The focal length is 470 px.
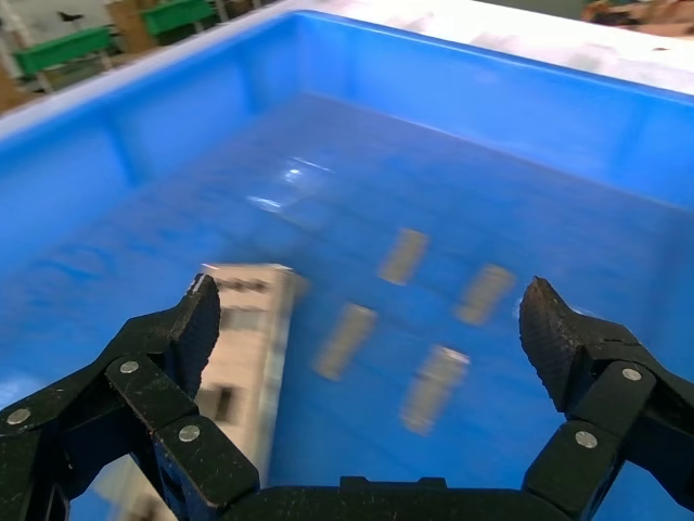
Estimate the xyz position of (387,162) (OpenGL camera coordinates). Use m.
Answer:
(0.032, 0.077, -0.371)

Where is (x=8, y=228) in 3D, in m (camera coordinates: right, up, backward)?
(-0.198, 0.019, -0.274)

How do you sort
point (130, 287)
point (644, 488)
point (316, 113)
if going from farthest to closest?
1. point (316, 113)
2. point (130, 287)
3. point (644, 488)

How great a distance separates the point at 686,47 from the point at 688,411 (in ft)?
1.792

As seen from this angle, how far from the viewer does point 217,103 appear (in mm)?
372

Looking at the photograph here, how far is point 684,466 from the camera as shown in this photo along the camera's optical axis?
97 millimetres

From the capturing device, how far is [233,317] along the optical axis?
0.233 metres

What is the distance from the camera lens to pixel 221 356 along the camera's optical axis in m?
0.215

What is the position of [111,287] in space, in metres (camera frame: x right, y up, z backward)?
(-0.139, -0.016, -0.277)

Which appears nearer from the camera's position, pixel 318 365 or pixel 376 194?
pixel 318 365

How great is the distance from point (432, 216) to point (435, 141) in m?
0.104

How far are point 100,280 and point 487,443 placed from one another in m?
0.232

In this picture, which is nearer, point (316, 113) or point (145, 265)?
point (145, 265)

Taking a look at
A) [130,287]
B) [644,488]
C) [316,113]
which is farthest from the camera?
[316,113]

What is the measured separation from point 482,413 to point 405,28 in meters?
0.531

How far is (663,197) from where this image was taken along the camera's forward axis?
31.7 centimetres

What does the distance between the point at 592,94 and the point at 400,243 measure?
0.171 meters

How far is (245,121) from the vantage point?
1.319 ft

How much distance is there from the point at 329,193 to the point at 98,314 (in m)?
0.168

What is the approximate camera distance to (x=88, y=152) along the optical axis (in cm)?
29.8

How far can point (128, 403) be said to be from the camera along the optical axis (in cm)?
9.5

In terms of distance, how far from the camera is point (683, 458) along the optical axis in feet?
0.318
